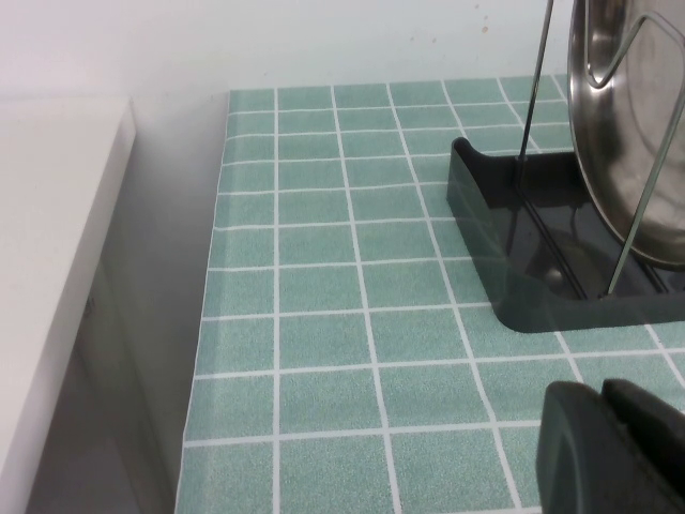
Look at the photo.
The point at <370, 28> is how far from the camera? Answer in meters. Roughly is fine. 0.58
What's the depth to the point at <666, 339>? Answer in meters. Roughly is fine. 0.35
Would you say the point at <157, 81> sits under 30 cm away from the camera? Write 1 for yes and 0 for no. 0
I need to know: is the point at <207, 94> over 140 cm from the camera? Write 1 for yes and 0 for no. 0
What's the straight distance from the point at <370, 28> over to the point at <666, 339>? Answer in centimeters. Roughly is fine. 37
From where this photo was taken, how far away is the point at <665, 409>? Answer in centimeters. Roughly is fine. 10
